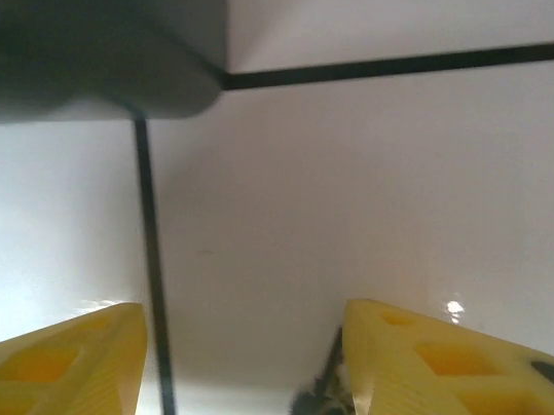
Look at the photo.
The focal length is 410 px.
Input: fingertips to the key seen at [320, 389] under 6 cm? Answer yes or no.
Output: yes
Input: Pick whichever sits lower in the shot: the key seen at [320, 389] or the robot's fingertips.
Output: the key seen at [320, 389]
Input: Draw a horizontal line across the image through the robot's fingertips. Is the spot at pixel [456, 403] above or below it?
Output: below
